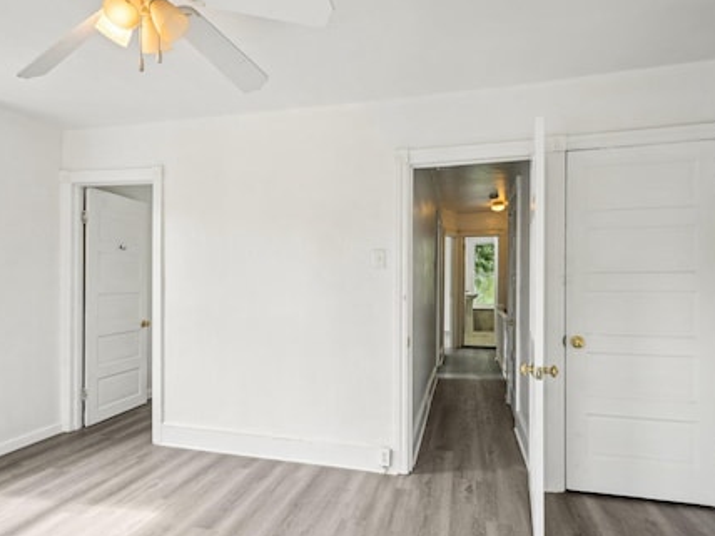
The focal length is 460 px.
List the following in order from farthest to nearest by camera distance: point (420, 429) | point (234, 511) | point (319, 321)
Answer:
point (420, 429), point (319, 321), point (234, 511)

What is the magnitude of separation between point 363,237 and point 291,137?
2.91 feet

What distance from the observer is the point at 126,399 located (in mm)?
4245

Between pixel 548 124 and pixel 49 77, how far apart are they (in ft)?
9.84

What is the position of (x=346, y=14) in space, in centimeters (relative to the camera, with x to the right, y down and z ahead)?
(-5, -113, 206)

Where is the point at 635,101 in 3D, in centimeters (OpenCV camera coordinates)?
(159, -96, 271)

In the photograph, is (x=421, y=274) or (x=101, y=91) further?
(x=421, y=274)

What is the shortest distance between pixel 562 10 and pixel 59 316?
3.99 meters

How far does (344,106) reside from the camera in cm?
314

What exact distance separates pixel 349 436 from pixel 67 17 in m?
2.80

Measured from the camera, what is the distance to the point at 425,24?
7.08 ft

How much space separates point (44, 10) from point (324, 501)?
2.82m

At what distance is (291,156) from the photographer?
3225 millimetres

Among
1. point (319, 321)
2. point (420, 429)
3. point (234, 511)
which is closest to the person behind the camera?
point (234, 511)

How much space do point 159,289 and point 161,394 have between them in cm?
80

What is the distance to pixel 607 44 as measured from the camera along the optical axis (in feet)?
7.81

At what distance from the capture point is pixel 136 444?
341cm

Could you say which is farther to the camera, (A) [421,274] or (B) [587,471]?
(A) [421,274]

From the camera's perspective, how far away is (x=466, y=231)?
28.3ft

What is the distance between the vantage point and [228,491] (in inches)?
107

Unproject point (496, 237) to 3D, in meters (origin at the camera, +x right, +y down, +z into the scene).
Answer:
(2.69, -0.58, 9.06)

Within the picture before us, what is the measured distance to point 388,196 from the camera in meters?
3.05

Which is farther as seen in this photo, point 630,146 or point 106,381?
point 106,381
